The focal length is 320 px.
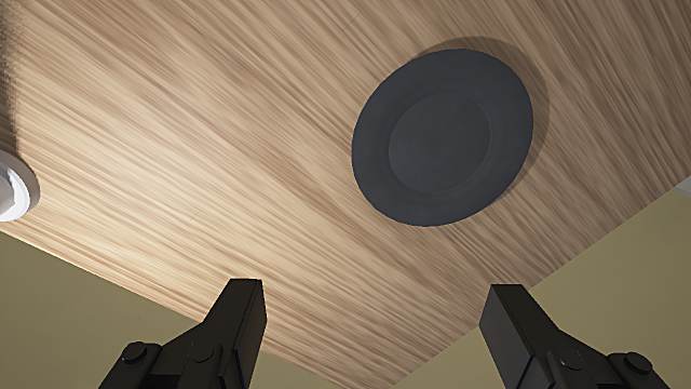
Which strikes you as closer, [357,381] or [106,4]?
[106,4]

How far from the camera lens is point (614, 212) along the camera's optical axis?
48.3 centimetres

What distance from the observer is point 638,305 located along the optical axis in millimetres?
1846

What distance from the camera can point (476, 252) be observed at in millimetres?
496

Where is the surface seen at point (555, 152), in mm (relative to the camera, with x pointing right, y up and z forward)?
(280, 55, 427)

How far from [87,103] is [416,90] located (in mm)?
361

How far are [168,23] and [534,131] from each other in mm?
438

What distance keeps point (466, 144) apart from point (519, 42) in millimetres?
123

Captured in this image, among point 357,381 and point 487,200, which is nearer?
point 487,200

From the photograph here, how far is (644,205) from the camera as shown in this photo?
1.581 ft

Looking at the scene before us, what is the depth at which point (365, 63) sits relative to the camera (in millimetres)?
353

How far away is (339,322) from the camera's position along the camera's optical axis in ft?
1.78

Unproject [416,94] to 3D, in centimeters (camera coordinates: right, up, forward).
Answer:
(8.1, 11.4, 36.7)

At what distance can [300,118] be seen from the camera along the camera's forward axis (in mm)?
375

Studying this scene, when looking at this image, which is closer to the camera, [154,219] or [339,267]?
[154,219]

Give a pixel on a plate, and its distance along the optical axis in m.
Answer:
(442, 137), 0.398 m

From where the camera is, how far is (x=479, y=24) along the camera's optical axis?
34.5 cm

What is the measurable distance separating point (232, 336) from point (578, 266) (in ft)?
6.66
